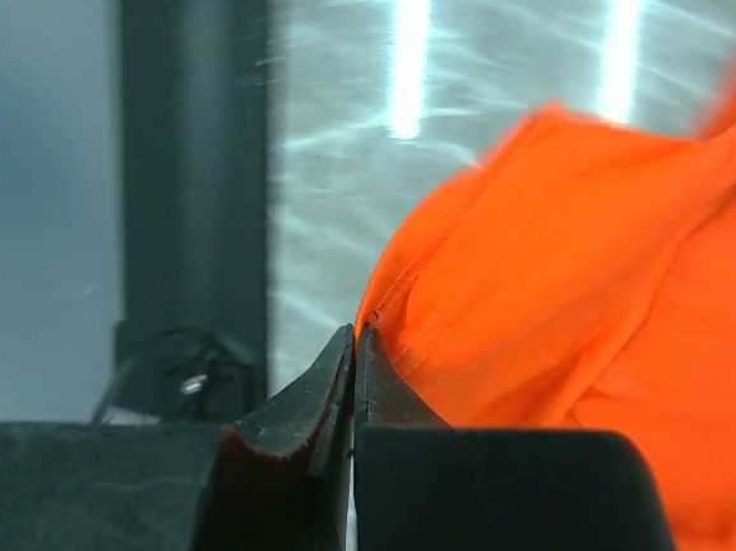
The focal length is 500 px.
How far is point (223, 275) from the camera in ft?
1.098

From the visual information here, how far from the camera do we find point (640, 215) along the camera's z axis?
0.766 ft

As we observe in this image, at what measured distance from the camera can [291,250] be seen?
32.0 cm

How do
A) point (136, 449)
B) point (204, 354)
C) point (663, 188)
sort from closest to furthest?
point (136, 449) < point (663, 188) < point (204, 354)

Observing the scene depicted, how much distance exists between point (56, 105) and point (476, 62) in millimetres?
295

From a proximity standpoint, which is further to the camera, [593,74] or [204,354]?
[204,354]

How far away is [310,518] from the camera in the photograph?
0.058 metres

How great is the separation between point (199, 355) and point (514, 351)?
214 millimetres

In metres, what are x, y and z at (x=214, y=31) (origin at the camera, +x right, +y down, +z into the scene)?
(-0.097, -0.155, 0.315)

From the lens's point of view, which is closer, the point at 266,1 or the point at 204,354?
the point at 266,1

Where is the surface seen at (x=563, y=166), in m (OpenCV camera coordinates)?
(0.099, -0.055, 0.251)

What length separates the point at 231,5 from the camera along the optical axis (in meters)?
0.311

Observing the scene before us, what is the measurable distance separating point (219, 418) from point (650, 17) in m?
0.349

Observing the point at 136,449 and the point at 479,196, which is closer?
the point at 136,449

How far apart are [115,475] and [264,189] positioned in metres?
0.300

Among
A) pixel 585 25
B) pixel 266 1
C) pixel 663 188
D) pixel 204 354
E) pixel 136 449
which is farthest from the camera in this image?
pixel 204 354

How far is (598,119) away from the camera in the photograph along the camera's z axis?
0.260 meters

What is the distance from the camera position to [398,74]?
288mm

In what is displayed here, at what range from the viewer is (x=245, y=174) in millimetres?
322

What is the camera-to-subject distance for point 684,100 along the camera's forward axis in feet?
0.812

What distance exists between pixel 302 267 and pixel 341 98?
10.7 centimetres

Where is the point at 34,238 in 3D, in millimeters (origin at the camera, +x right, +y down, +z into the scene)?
(-253, -28, 378)

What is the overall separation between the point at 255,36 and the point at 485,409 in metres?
0.261
